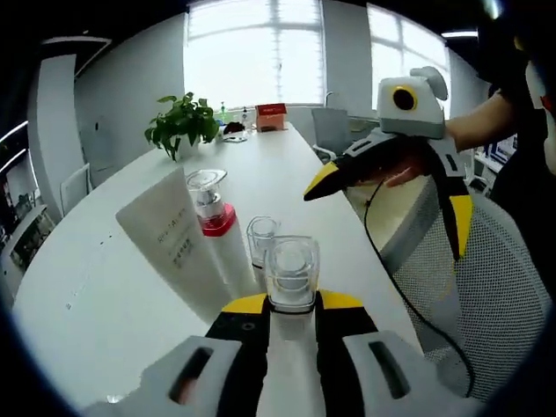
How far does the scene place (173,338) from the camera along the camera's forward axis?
0.166 m

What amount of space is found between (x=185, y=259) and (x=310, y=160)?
0.622 m

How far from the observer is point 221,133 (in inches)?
41.69

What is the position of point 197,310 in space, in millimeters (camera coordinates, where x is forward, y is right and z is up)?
(131, -69, -88)

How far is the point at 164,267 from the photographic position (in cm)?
9.2

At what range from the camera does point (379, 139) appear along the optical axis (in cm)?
17.9

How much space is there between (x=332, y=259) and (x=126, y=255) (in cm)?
40.3

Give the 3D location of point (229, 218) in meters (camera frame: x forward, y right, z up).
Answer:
(0.163, -0.044, -0.009)

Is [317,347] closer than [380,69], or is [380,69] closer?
[317,347]

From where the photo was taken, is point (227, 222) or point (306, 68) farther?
point (306, 68)

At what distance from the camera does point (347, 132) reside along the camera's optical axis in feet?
5.426

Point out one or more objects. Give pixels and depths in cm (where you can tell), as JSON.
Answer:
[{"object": "white table", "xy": [103, 304]}, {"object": "red box", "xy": [271, 116], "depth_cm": 122.2}, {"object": "potted plant", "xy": [181, 124], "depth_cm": 66.6}, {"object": "clear cap", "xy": [291, 271]}, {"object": "white tube", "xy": [172, 233], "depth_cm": 10.0}, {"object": "mesh chair", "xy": [471, 269]}]

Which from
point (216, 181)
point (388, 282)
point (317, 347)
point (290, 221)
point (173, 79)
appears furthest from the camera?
point (173, 79)

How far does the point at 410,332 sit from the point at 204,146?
1.158 meters

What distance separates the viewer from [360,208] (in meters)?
1.684

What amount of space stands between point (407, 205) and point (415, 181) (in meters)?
0.887

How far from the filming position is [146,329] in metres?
0.167

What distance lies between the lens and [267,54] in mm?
1699
